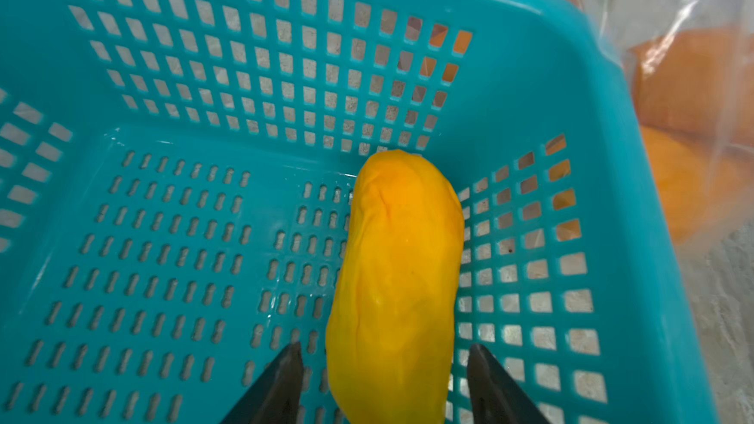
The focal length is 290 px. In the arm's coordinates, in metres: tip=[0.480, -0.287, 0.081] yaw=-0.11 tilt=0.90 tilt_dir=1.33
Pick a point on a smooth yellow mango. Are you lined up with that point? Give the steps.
Smooth yellow mango: at (390, 333)
Going straight down, the gripper lands at: (383, 353)
Gap right in the picture ~ 0.002 m
Gap up in the picture ~ 0.006 m
Picture right, in the arm's axes = (cos(yaw), sin(yaw)) = (cos(-0.11), sin(-0.11)) = (0.994, -0.110)
Picture up, in the arm's axes = (-sin(yaw), cos(yaw)) = (0.110, 0.994)
Move = gap right * picture right + gap up * picture up = 0.002 * (0.994, -0.110) + 0.006 * (0.110, 0.994) = (0.003, 0.006) m
Target = tip + move = (0.480, -0.287) + (0.003, 0.006) = (0.483, -0.281) m
Length of the move = sqrt(0.003**2 + 0.006**2) = 0.007 m
Lined up (within 0.02 m)? 0.007 < 0.02, so yes
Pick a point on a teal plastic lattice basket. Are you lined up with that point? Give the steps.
Teal plastic lattice basket: at (201, 70)
Going straight down, the gripper lands at: (383, 353)
Gap right in the picture ~ -0.092 m
Gap up in the picture ~ 0.120 m
Picture right, in the arm's axes = (cos(yaw), sin(yaw)) = (cos(-0.11), sin(-0.11)) = (0.994, -0.110)
Picture up, in the arm's axes = (-sin(yaw), cos(yaw)) = (0.110, 0.994)
Move = gap right * picture right + gap up * picture up = -0.092 * (0.994, -0.110) + 0.120 * (0.110, 0.994) = (-0.078, 0.129) m
Target = tip + move = (0.480, -0.287) + (-0.078, 0.129) = (0.402, -0.158) m
Length of the move = sqrt((-0.078)**2 + 0.129**2) = 0.151 m
Lined up (within 0.02 m)? 0.151 >= 0.02, so no
